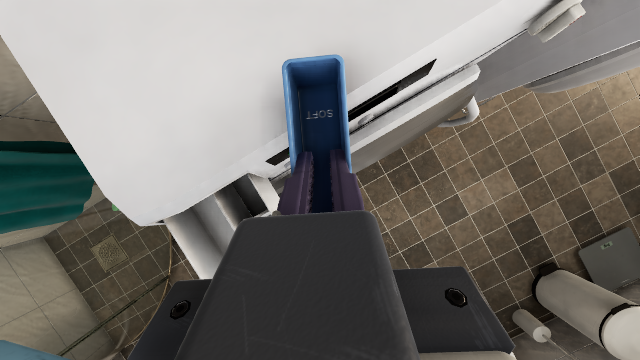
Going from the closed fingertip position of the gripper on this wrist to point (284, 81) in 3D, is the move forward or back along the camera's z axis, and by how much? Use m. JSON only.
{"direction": "back", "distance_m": 0.026}

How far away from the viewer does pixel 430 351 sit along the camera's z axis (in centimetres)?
4.5

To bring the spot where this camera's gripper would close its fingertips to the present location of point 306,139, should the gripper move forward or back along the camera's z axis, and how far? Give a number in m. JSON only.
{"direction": "forward", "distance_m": 0.023}

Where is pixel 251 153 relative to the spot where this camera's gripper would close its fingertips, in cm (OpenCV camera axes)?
(-6.6, -1.1, 4.8)

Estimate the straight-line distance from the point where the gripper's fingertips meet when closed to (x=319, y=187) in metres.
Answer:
0.033

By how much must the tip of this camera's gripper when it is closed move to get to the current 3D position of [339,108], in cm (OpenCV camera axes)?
(1.4, -4.1, 0.9)

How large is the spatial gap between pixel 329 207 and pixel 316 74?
10.5 cm

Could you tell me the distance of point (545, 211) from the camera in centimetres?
129.2

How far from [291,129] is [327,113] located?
5.4 centimetres

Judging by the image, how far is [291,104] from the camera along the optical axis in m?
0.151

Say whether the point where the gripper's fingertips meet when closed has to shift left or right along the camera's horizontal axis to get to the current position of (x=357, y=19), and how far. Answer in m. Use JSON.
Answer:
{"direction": "right", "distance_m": 0.032}

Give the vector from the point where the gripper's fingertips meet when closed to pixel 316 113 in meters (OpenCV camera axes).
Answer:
(-0.004, -0.041, 0.020)

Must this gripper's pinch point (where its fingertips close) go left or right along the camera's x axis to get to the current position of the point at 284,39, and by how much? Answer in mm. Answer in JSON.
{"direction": "left", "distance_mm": 33}

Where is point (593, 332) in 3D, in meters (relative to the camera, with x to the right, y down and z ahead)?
(1.230, 0.686, 1.024)

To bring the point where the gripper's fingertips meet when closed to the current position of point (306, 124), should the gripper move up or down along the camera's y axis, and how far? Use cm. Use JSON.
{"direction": "up", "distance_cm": 3.2}

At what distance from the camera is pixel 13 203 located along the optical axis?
0.541 metres

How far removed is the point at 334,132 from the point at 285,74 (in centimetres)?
6.4

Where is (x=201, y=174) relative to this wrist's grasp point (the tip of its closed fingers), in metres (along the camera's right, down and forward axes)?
(-0.115, 0.009, 0.052)

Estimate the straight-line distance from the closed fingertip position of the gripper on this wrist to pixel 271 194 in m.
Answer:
0.129

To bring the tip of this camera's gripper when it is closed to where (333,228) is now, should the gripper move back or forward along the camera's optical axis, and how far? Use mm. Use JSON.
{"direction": "back", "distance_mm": 122}
